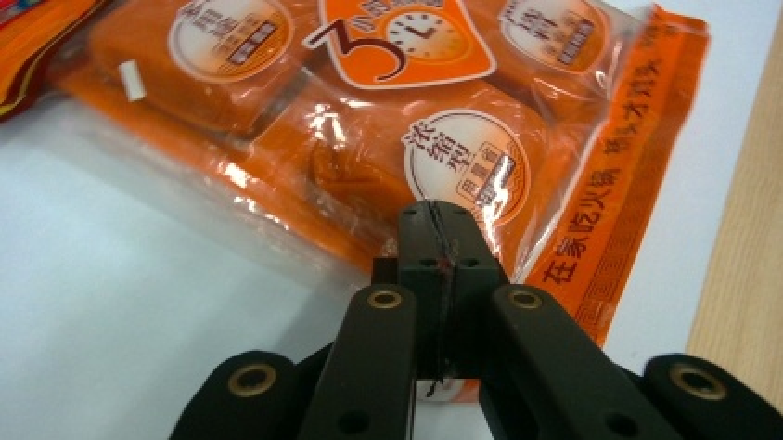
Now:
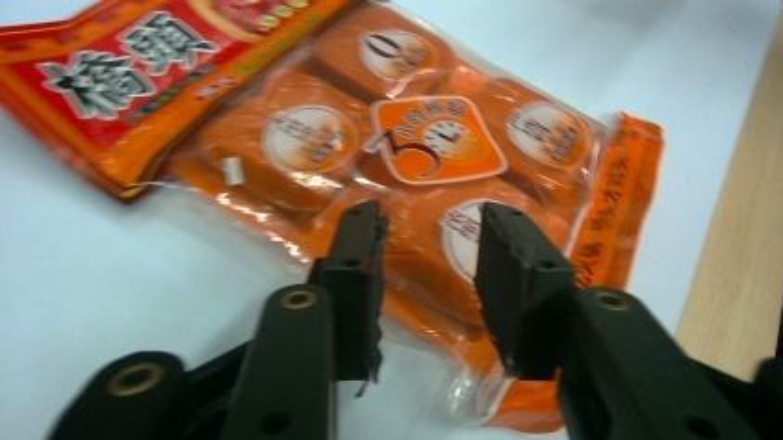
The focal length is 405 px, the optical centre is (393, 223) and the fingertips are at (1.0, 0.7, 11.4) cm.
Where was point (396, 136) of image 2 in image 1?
[347, 29]
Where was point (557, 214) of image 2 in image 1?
[562, 133]
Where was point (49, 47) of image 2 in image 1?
out of view
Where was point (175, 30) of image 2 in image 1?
out of view
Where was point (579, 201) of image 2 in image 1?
[592, 116]
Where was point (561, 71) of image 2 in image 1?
out of view
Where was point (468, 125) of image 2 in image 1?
[447, 17]
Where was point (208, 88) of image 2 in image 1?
out of view
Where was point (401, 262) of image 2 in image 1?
[351, 193]
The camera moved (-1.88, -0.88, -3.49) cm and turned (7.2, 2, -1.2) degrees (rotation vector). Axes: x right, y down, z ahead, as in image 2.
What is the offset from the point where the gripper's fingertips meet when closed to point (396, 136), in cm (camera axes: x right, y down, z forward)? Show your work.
In image 1: (347, 29)
Lens distortion: small
With the camera's turn undone = (347, 29) rotated by (-7.2, -2, 1.2) degrees = (339, 87)
Shift in x = 339 − 396 = -57 px
Pixels from centre = 339 − 393 = -54 px
Depth = (focal length × move right − pixels from centre × move ahead) ÷ shift = (405 × (-1.88) − (-54) × (-3.49)) ÷ (-57) = (-761.4 − 188.46) ÷ (-57) = -949.86 ÷ (-57) = 16.7 cm
Right of the camera = (x − centre x) × depth ÷ focal length = (396 − 393) × 16.7 ÷ 405 = 0.1 cm
Down from the camera = (y − centre y) × depth ÷ focal length = (136 − 223) × 16.7 ÷ 405 = -3.6 cm
From the fingertips = (right, down, depth) − fingertips = (0.1, -3.6, 16.7) − (1.0, 0.7, 11.4) = (-0.9, -4.3, 5.3) cm
If I closed now, would that point be between the fingertips? no
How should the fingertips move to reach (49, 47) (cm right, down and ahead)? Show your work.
In image 1: out of view, so can't triangulate
Depth ≈ 16.3 cm
Right of the camera ≈ -14.0 cm
Down from the camera ≈ -7.2 cm
From the fingertips = (right, down, depth) − fingertips = (-14.0, -7.2, 16.3) − (1.0, 0.7, 11.4) = (-15.0, -7.9, 4.9) cm
If I closed now, would that point be between the fingertips? no
